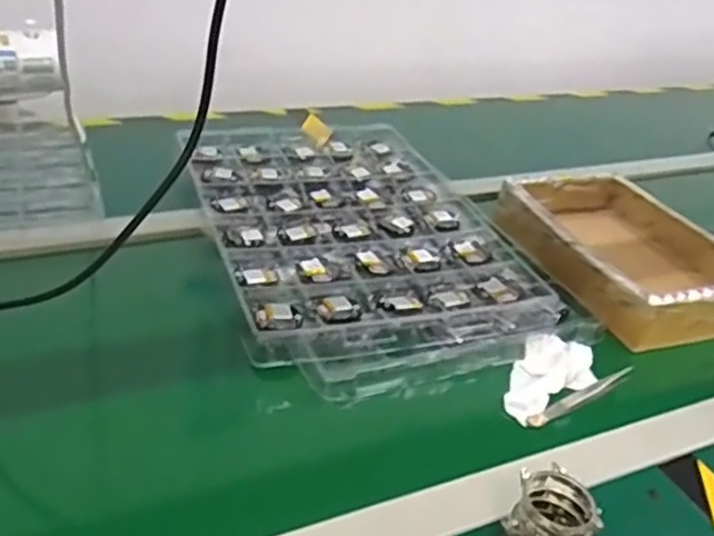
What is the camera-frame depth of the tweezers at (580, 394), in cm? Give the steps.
Edges: (527, 425), (632, 369)
True size parallel to the image plane ≈ 10.2 cm
Apparent size = √((632 − 527)² + (425 − 369)²) = 119 px
Focal length ≈ 730 px
Distance from the camera = focal length × true size / apparent size = 730 × 10.2 / 119 = 62.6 cm
